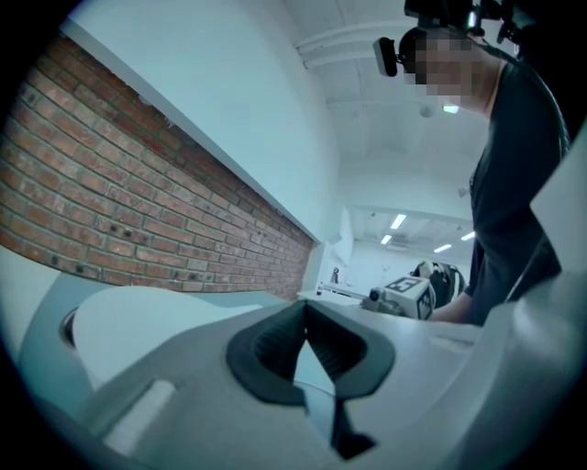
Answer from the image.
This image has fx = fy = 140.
Checking: how far is pixel [385, 195] from my camera right now? 1.76 meters
From where the camera stands, is pixel [212, 312] or pixel [321, 144] closer? pixel [212, 312]
Checking: how far is pixel [343, 170] from pixel [321, 144]? 0.89 meters
Camera-to-pixel [395, 238] range? 5.25 meters
Say whether pixel [343, 170] sits closer to the lens than pixel [346, 124] does. no
